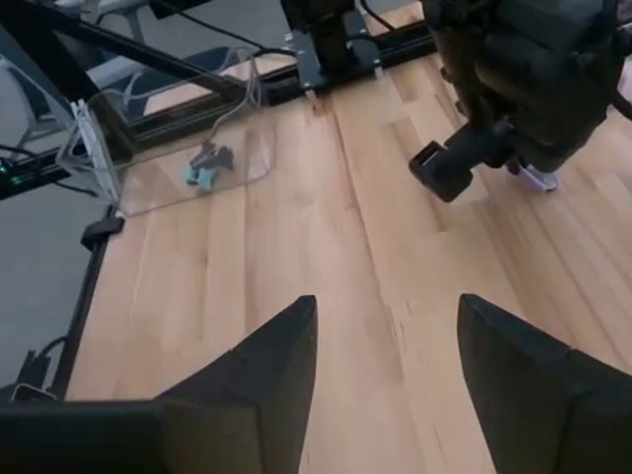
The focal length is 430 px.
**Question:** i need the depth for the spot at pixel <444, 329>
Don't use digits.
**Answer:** thirty-six centimetres

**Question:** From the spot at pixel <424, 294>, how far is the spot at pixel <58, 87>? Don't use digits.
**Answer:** fifty-eight centimetres

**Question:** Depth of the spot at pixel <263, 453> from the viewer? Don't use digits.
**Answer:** six centimetres

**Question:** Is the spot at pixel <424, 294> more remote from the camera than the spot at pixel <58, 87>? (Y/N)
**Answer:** N

